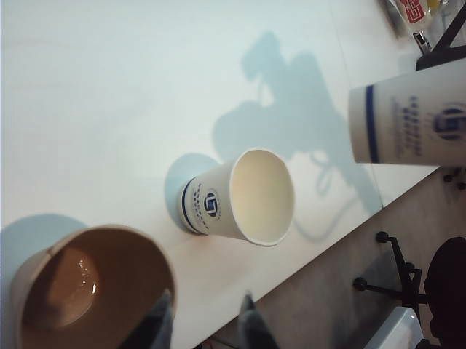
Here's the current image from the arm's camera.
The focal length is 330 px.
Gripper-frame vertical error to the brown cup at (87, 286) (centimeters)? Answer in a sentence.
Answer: The up/down move of the end effector in its own frame that lines it up with the brown cup at (87, 286) is 10.4 cm down.
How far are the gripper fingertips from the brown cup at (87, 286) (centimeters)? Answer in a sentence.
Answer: The gap between the jaw tips and the brown cup at (87, 286) is about 17.6 cm.
